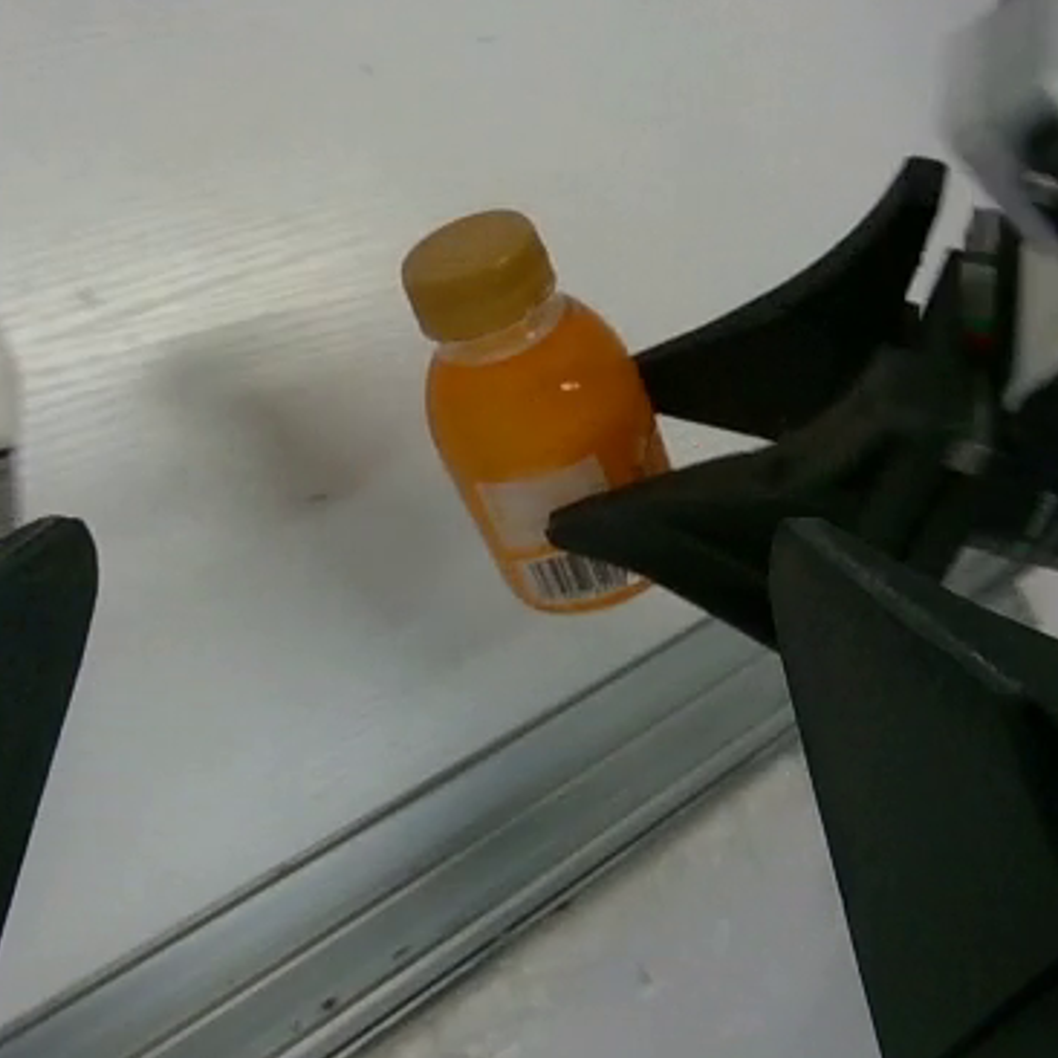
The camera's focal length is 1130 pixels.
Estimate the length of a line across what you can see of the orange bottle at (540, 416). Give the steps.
Physical span ≈ 12.3 cm
Opposite edges: (445, 226), (631, 598)
Apparent span = √((631 - 445)² + (598 - 226)²) = 416 px
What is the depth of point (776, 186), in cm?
56.5
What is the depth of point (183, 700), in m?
0.382
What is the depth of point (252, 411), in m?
0.404
